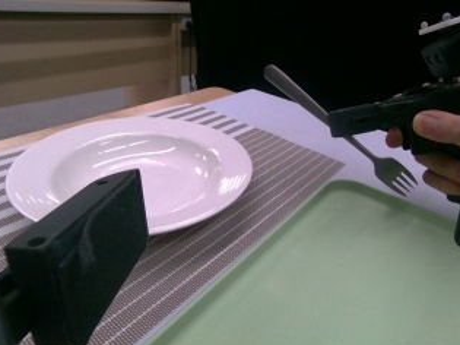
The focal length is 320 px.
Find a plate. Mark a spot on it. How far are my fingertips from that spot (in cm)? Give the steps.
Where the fingertips would meet: pixel (295, 181), depth ≈ 11.2 cm
Plate: pixel (193, 162), depth ≈ 35.8 cm
Forward = object depth - fingertip depth = 35.8 - 11.2 = 24.6 cm
Right of the fingertips ≈ -9.3 cm
Down from the fingertips ≈ -1.6 cm
Total distance = √(forward² + right² + down²) = √(24.6² + (-9.3)² + (-1.6)²) = 26.3 cm
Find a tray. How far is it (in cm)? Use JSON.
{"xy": [361, 279], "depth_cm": 25.4}
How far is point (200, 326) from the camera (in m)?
0.203
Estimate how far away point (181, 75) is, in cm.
194.5
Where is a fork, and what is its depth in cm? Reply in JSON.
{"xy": [393, 173], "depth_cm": 29.3}
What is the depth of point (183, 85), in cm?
198.3
